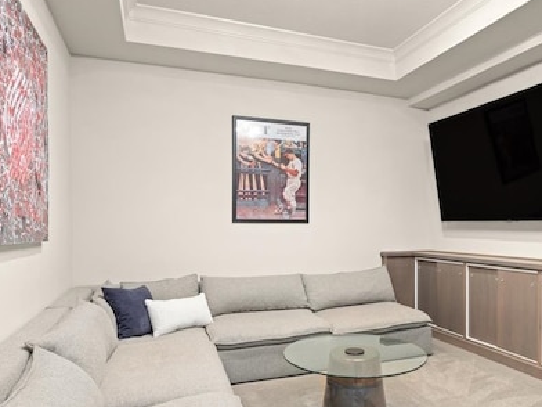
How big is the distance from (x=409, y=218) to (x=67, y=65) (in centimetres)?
366

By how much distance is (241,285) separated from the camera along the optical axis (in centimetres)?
397

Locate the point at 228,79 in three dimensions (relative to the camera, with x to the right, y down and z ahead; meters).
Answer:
(-0.38, -1.20, 4.41)

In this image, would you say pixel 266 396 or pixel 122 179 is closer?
pixel 266 396

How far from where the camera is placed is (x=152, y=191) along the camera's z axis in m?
4.16

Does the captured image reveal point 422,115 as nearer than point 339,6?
No

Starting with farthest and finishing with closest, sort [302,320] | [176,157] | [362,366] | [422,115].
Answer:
1. [422,115]
2. [176,157]
3. [302,320]
4. [362,366]

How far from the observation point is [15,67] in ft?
7.52

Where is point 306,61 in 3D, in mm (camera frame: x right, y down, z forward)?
(347, -1304, 4090)

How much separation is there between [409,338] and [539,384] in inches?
42.0

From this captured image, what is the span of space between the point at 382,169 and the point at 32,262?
3489 mm

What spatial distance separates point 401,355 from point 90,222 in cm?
286

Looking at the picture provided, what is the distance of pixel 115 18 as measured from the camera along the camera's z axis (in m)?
3.31

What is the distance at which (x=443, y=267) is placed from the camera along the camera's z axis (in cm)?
426

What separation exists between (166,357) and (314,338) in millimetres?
1053

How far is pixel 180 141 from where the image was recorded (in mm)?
4256

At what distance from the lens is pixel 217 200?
4.31 m

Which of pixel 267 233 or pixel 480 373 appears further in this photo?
pixel 267 233

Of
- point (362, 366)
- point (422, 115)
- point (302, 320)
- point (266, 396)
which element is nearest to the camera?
point (362, 366)

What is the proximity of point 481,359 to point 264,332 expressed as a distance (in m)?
1.99

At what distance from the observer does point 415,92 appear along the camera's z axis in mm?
4693

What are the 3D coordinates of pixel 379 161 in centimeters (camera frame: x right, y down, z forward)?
(125, -47, 483)

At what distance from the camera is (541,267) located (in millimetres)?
3111
